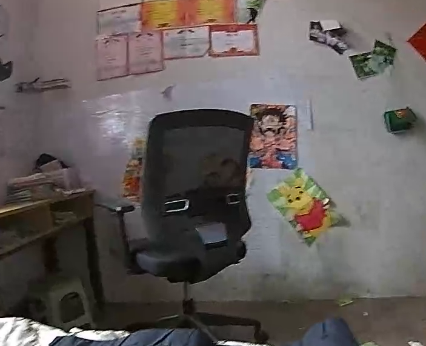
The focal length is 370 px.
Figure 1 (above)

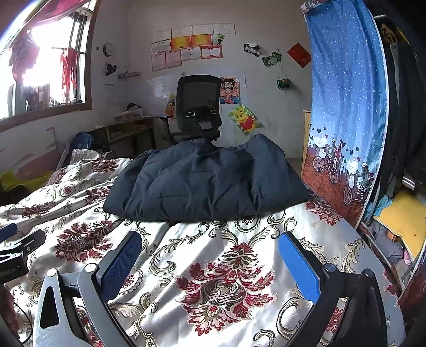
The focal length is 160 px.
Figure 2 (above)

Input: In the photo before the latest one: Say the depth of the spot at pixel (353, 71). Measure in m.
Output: 2.02 m or so.
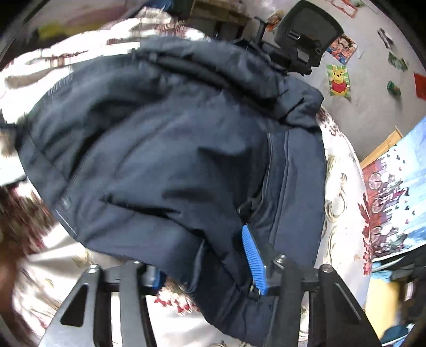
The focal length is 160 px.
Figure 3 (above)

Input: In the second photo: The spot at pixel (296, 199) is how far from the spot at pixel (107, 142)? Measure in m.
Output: About 1.26 m.
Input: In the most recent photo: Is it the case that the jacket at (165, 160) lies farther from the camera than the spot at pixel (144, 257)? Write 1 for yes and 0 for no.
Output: 1
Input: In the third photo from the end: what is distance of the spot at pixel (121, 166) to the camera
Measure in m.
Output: 2.13 m or so.
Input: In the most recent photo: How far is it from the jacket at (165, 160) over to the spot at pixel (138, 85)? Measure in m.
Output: I'd say 0.17 m.
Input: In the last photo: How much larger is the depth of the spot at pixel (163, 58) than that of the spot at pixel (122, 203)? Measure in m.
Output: That's about 0.14 m.
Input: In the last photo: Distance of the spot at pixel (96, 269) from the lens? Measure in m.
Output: Looks like 0.06 m.
